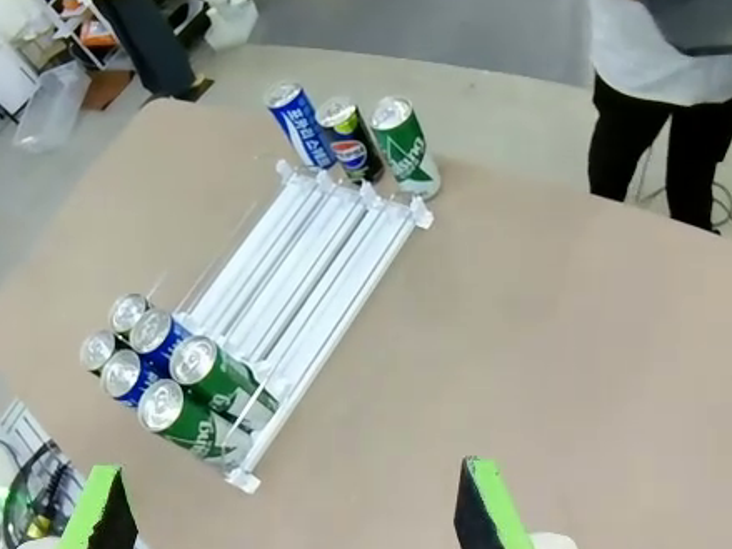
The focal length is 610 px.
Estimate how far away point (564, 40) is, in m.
2.009
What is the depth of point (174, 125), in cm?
106.7
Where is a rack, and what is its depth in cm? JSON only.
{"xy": [300, 276], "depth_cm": 73.7}
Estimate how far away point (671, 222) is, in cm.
56.7
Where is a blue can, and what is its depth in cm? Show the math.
Position in the image: (157, 334)
Endpoints: (144, 359), (176, 323)
Span in the image = √((176 - 144)² + (359 - 323)²) = 48 px
Actual span ≈ 4.9 cm
Depth = focal length · actual span / span in the image = 610 · 4.9 / 48 = 62.3 cm
